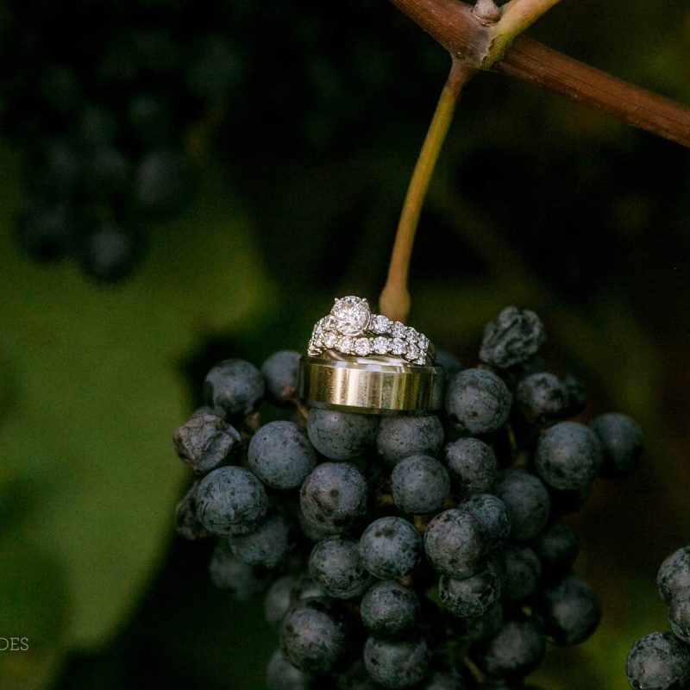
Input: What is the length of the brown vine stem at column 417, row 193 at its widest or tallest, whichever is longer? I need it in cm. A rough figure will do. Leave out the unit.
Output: 4
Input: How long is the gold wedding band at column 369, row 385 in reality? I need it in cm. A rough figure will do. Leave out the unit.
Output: 2
